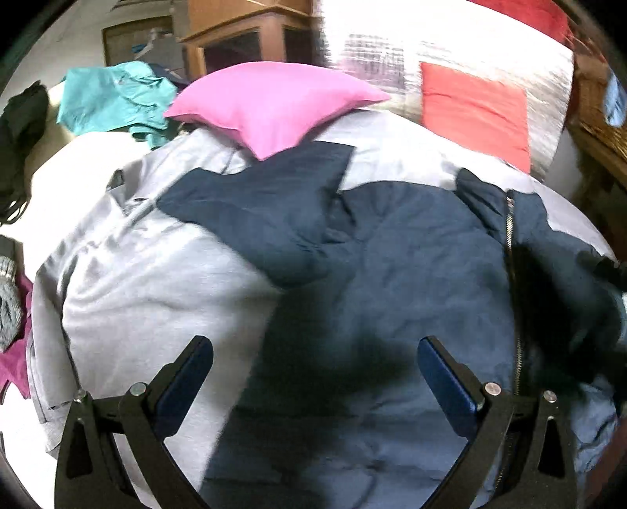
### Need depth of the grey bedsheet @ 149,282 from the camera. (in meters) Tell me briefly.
About 0.257m from the camera.

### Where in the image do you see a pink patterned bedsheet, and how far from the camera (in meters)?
I can't answer that: there isn't a pink patterned bedsheet in the photo.

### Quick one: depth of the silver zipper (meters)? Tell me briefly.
Around 0.241m.

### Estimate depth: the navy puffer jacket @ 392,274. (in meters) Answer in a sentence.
It's about 0.226m away.

